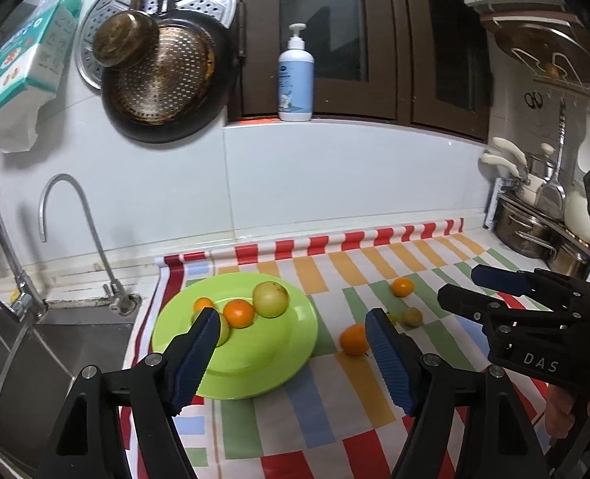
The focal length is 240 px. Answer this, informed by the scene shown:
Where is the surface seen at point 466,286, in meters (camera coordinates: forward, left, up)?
(0.372, -0.324, -0.085)

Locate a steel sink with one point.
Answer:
[37,359]

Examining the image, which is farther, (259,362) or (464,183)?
(464,183)

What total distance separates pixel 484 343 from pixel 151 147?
0.60 meters

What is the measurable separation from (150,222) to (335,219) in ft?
1.17

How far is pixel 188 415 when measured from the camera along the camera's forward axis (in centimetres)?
19.0

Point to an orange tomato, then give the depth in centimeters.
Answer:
[353,338], 25.9 centimeters

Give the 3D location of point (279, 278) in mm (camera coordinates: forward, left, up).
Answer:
(413, 26, -67)

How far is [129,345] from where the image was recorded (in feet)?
0.87

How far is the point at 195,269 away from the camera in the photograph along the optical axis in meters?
0.43

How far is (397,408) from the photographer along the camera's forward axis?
199 mm

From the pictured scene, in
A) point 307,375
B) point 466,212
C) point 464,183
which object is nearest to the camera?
point 307,375

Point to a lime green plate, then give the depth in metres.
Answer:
(264, 371), 0.241 metres

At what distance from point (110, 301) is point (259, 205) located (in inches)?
12.40

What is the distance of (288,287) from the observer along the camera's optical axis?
1.190ft

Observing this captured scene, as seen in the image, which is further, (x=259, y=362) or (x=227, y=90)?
(x=227, y=90)

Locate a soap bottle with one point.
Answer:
(295, 77)

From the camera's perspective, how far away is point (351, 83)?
16.62 inches

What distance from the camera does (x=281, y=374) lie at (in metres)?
0.23

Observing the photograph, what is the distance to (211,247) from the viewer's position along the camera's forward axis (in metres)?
0.42

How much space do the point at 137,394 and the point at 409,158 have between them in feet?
1.78
